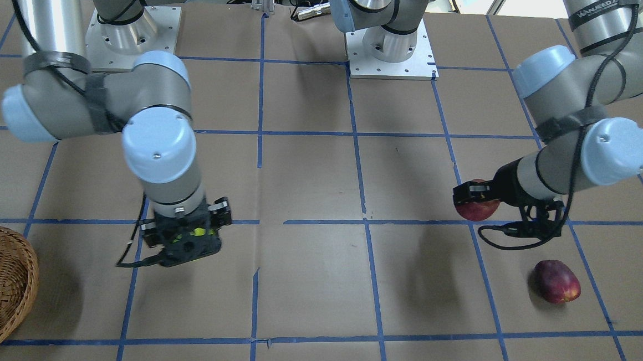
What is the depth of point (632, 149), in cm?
45.5
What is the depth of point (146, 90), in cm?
48.4
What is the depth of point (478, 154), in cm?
97.3
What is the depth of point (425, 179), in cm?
92.8
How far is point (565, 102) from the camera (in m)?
0.495
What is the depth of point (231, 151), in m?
0.943
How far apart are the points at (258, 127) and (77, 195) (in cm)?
44.3
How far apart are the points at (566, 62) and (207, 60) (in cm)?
84.7
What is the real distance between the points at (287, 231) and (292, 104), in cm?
35.7
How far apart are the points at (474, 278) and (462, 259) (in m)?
0.043
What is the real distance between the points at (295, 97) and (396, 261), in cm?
48.9
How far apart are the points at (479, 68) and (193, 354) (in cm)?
104.4
